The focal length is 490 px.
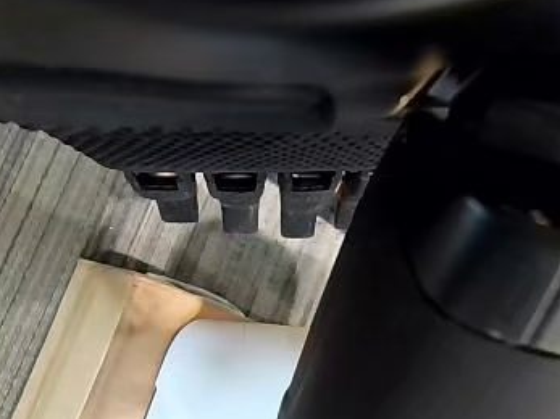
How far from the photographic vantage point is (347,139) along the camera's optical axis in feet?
0.303

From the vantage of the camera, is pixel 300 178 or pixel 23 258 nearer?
pixel 300 178

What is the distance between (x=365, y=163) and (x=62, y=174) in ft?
1.529

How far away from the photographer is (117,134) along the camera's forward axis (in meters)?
0.093

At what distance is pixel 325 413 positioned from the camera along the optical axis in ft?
0.273

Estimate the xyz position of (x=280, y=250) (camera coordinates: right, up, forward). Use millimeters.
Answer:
(-1, -56, 651)

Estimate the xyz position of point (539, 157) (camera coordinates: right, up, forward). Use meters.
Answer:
(0.034, 0.007, 0.066)

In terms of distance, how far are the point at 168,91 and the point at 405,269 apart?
0.039 m

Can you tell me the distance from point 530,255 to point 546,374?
1.9 cm

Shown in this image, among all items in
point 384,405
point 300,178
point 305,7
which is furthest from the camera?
point 300,178

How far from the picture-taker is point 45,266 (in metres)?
0.495

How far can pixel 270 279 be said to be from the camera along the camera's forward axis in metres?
0.644

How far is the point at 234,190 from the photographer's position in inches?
6.39

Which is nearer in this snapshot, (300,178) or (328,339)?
(328,339)

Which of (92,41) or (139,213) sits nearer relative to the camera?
(92,41)

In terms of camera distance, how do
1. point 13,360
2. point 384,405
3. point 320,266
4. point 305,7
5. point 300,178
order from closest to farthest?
point 305,7 < point 384,405 < point 300,178 < point 13,360 < point 320,266

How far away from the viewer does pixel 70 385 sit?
0.473 m

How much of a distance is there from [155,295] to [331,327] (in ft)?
1.217

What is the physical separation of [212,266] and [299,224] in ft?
1.384

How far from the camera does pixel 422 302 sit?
2.62 inches

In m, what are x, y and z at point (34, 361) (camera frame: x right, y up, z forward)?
(-0.254, -0.158, 0.488)

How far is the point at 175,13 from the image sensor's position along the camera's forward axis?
0.174 ft
